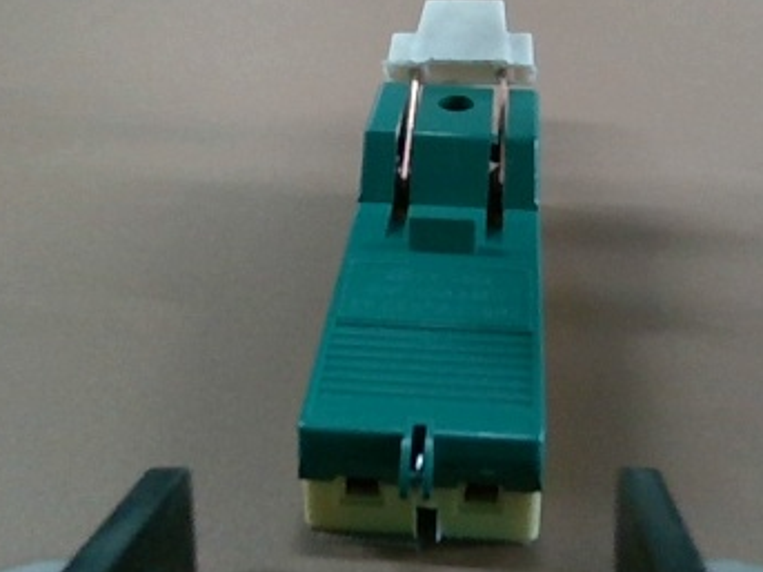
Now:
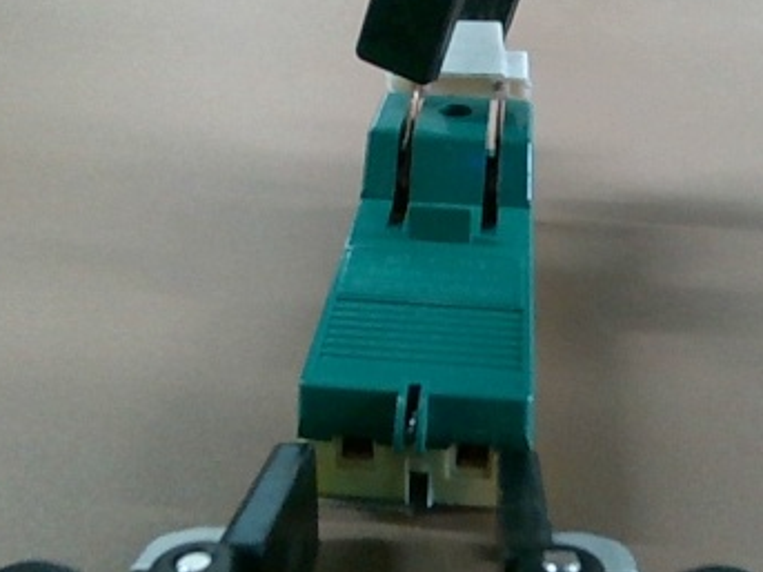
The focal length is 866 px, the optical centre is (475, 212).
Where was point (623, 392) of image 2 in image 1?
[635, 402]
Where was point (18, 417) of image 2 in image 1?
[5, 446]
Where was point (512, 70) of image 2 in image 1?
[516, 55]
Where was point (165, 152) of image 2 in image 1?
[152, 133]
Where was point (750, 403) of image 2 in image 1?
out of view
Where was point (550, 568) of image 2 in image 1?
on the gripper
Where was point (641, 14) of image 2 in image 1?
out of view
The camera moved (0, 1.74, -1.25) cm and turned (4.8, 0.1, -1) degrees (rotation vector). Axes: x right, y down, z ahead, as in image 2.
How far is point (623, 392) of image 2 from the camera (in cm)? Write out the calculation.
In image 1: (635, 402)
Lens distortion: small
Corrected for the turn = (635, 402) rotated by (-4.8, -0.1, 1) degrees = (633, 482)
Disparity in y = 482 - 392 = 90 px
Pixels from centre = 482 - 212 = 270 px
Depth = (focal length * move down - pixels from centre * move ahead) / disparity = (866 * 1.74 - 270 * (-1.25)) / 90 = (1506.84 - (-337.5)) / 90 = 1844.34 / 90 = 20.5 cm
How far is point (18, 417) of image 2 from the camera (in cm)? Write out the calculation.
In image 1: (5, 446)
Lens distortion: small
Corrected for the turn = (5, 446) rotated by (-4.8, -0.1, 1) degrees = (-14, 518)
Disparity in y = 518 - 417 = 101 px
Pixels from centre = 518 - 212 = 306 px
Depth = (focal length * move down - pixels from centre * move ahead) / disparity = (866 * 1.74 - 306 * (-1.25)) / 101 = (1506.84 - (-382.5)) / 101 = 1889.34 / 101 = 18.7 cm
